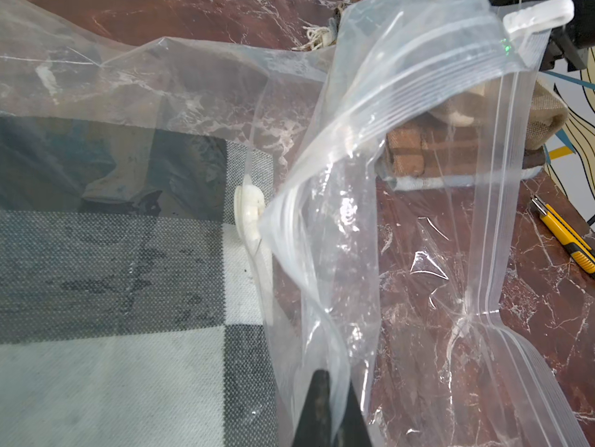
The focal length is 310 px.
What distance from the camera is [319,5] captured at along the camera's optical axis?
1.643ft

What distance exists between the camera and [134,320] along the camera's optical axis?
22.7cm

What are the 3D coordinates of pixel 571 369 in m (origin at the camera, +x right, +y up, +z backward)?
(0.318, -0.159, -0.340)

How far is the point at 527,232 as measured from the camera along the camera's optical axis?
1.388 ft

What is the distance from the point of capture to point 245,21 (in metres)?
0.423

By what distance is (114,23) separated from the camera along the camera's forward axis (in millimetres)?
349

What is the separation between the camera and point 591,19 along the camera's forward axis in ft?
0.596

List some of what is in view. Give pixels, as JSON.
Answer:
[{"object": "grey blanket", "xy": [78, 264]}, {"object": "vacuum bag", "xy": [424, 130]}]

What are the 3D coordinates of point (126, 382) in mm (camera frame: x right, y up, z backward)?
(-105, -92, -213)

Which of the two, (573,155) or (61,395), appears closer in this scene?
(61,395)

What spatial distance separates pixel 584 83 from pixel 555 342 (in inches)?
16.56

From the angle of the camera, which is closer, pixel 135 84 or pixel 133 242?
pixel 133 242

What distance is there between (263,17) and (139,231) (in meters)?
0.346

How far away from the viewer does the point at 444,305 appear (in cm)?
32.1

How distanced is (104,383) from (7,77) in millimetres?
247

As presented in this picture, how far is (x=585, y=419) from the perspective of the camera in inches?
12.50

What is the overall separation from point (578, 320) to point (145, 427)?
0.488 metres

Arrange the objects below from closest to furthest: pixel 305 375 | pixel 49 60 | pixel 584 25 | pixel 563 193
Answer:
pixel 305 375, pixel 584 25, pixel 49 60, pixel 563 193
